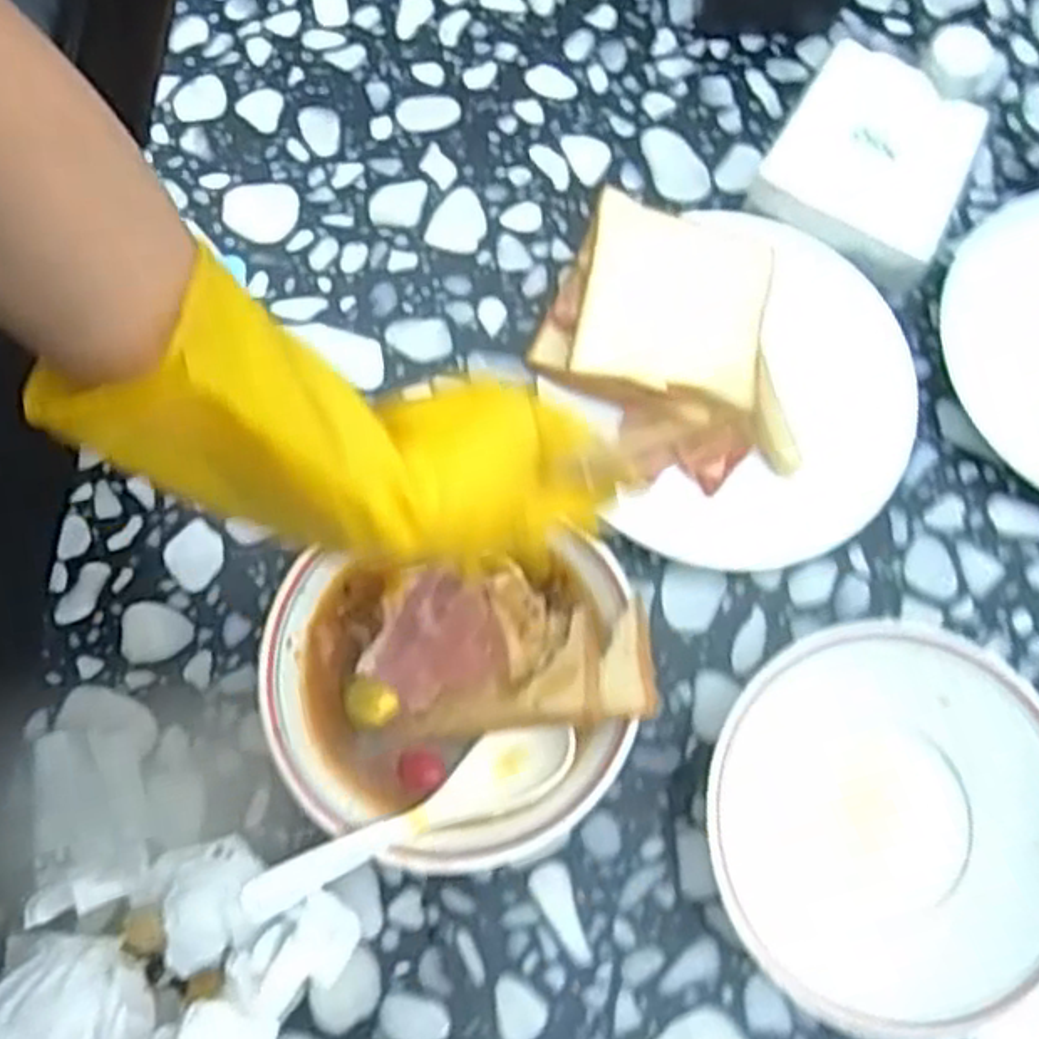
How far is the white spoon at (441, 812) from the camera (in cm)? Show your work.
Edge pixels: (241, 891), (575, 742)
True size across the view ≈ 17.6 cm
Apparent size = √((575 − 241)² + (891 − 742)²) = 366 px
Focal length ≈ 1020 px
Depth = focal length × true size ÷ apparent size = 1020 × 17.6 ÷ 366 = 49.0 cm
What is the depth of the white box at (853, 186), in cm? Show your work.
Edge pixels: (926, 73), (820, 241)
True size across the view ≈ 12.9 cm
Apparent size = √((926 − 820)² + (241 − 73)²) = 199 px
Depth = focal length × true size ÷ apparent size = 1020 × 12.9 ÷ 199 = 66.1 cm
